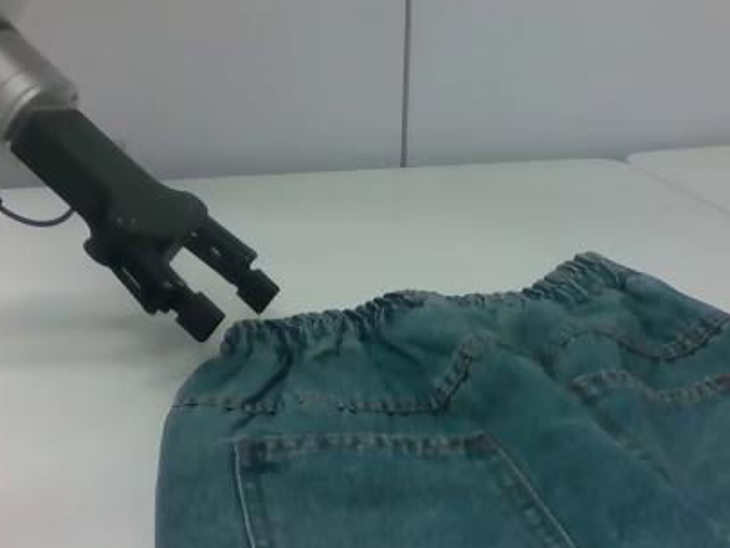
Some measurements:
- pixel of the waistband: <375, 316>
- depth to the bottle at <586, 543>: no bottle in view
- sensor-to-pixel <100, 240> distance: 534 millimetres
